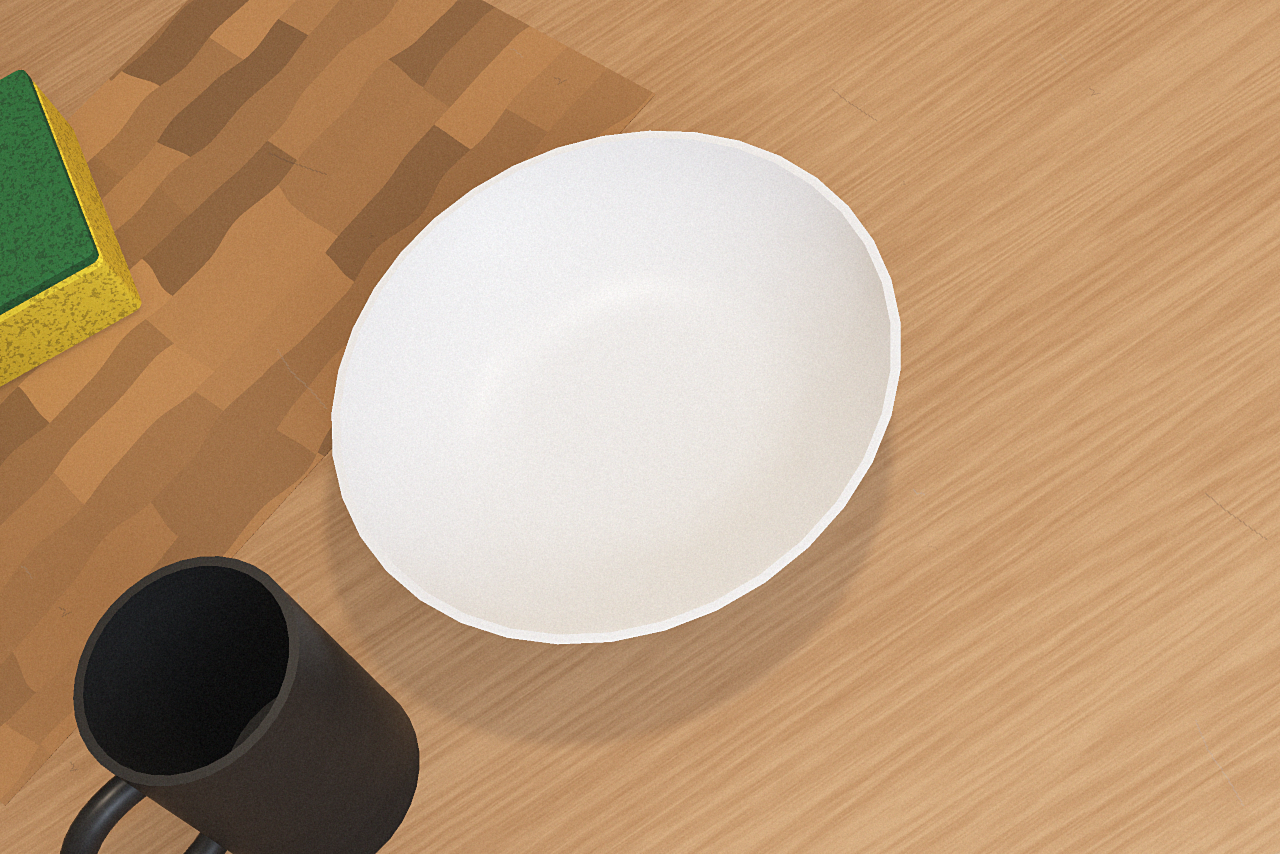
How far does point column 617, row 404 sit from the bowl at column 616, row 387? -> ~0.7 cm
Depth of the bowl at column 616, row 387 from the viewer? -> ~64.4 cm
Compute the depth of point column 859, row 331 in camera coordinates. -> ~60.6 cm
Measure the straight-line distance from point column 415, row 532 to point column 60, row 263. -> ~18.0 cm
Distance from point column 591, row 348 to point column 859, row 331? -> ~9.8 cm
Camera-to-point column 711, row 175 range? -> ~64.4 cm
How far off is point column 60, row 263 from whoever took this picture? -> ~68.8 cm
Kindly provide the distance between point column 711, row 175 and point column 172, row 546. -> ~22.4 cm
